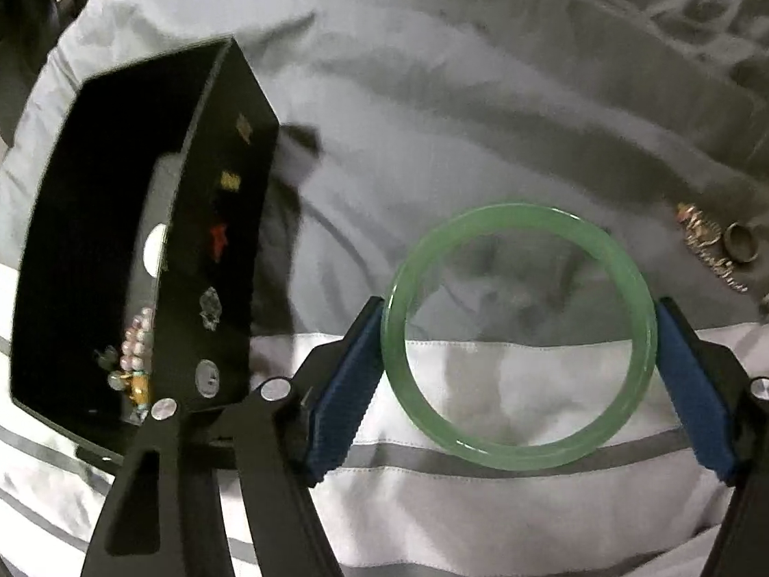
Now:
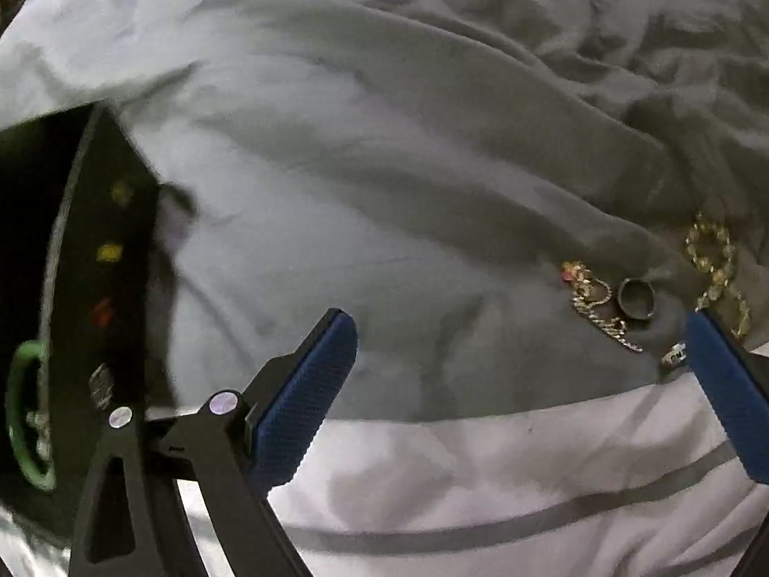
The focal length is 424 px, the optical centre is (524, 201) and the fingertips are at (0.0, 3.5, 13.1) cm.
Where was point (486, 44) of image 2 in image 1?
[600, 3]
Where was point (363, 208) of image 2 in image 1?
[490, 146]
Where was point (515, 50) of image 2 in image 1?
[627, 10]
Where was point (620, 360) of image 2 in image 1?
[726, 297]
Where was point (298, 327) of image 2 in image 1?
[427, 255]
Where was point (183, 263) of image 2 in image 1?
[308, 195]
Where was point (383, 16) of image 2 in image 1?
out of view
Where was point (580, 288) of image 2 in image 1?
[692, 228]
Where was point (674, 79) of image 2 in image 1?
out of view
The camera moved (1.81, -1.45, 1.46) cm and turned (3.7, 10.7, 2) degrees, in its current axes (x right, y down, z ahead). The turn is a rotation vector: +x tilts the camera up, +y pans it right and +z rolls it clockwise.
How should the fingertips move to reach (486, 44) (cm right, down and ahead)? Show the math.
Same point in image 1: (600, 3)
Lens distortion: too large to triangulate
Estimated depth ≈ 22.8 cm
Right of the camera ≈ -2.1 cm
Down from the camera ≈ -8.9 cm
From the fingertips = (right, down, depth) - fingertips = (-2.1, -8.9, 22.8) - (0.0, 3.5, 13.1) = (-2.1, -12.4, 9.7) cm
Between the fingers? no
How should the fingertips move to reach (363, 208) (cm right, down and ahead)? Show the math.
Same point in image 1: (490, 146)
Lens distortion: too large to triangulate
Estimated depth ≈ 17.2 cm
Right of the camera ≈ -6.8 cm
Down from the camera ≈ 0.3 cm
From the fingertips = (right, down, depth) - fingertips = (-6.8, 0.3, 17.2) - (0.0, 3.5, 13.1) = (-6.8, -3.2, 4.1) cm
Between the fingers? no
